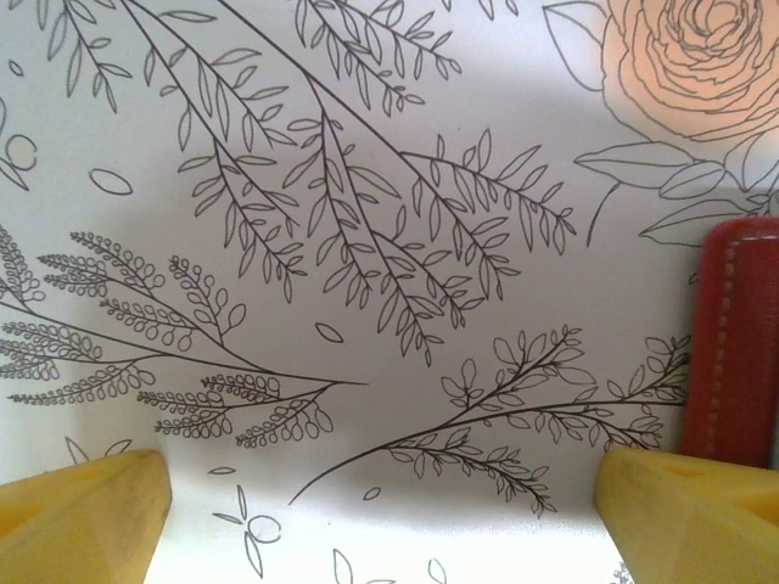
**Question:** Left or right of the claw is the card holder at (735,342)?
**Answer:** right

